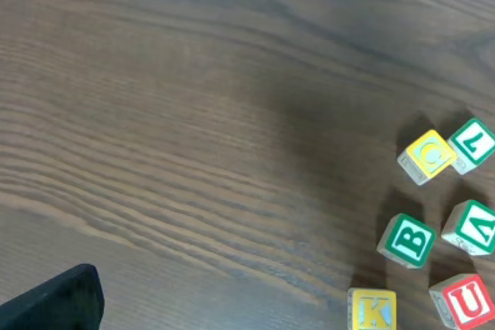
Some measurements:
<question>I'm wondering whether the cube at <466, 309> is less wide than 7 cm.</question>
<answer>yes</answer>
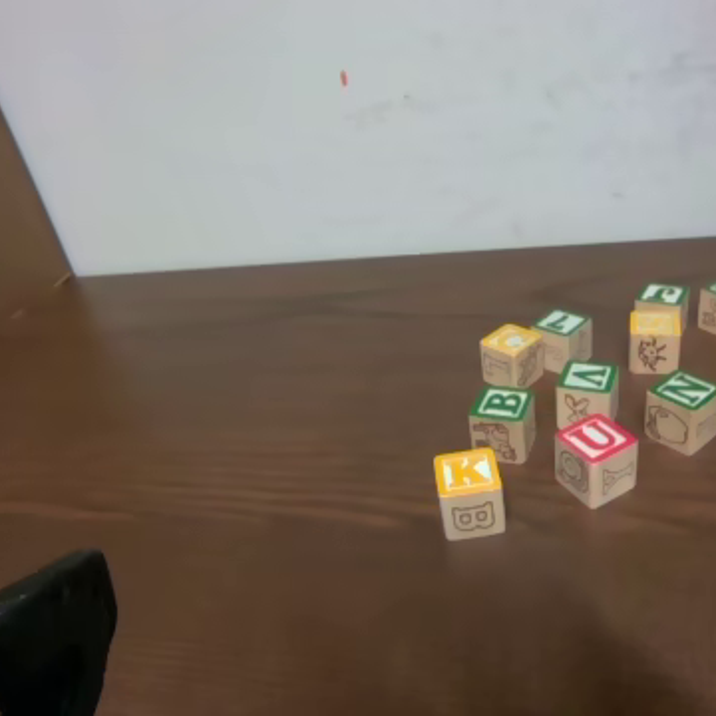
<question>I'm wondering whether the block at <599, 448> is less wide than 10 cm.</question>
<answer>yes</answer>
